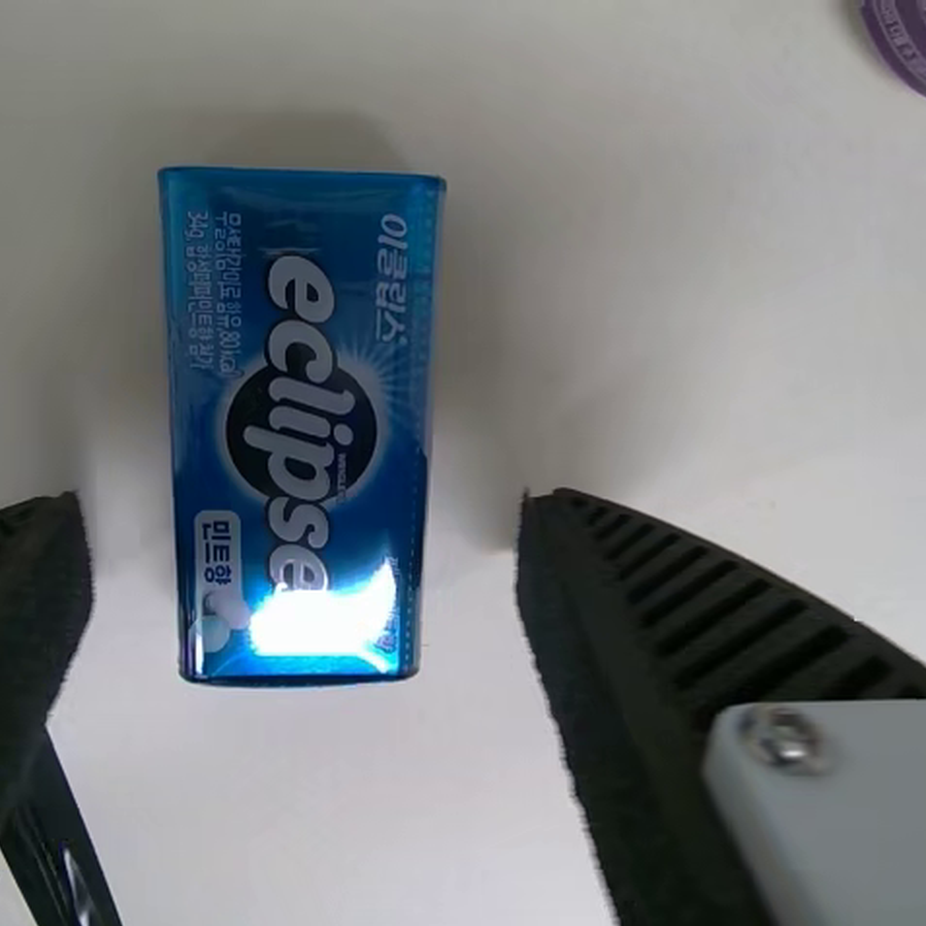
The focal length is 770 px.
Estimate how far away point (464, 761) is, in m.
0.15
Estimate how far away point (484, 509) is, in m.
0.14
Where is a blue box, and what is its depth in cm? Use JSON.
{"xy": [299, 272], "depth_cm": 10.3}
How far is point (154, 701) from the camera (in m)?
0.15
